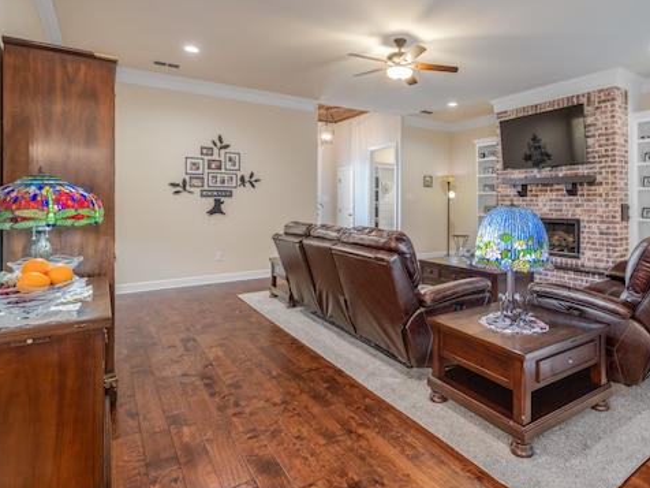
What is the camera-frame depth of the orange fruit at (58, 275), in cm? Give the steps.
Edges: (46, 274), (74, 274)
Actual size across the view ≈ 11.1 cm
Apparent size = 74 − 46 = 28 px
Focal length ≈ 380 px
Depth = focal length × actual size / apparent size = 380 × 11.1 / 28 = 150.6 cm
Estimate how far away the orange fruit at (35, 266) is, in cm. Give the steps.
Edges: (21, 266), (51, 266)
Actual size across the view ≈ 11.8 cm
Apparent size = 51 − 21 = 30 px
Depth = focal length × actual size / apparent size = 380 × 11.8 / 30 = 149.5 cm
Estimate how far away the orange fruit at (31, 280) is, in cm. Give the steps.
Edges: (15, 285), (49, 278)
Actual size across the view ≈ 13.0 cm
Apparent size = √((49 − 15)² + (285 − 278)²) = 35 px
Depth = focal length × actual size / apparent size = 380 × 13.0 / 35 = 141.1 cm
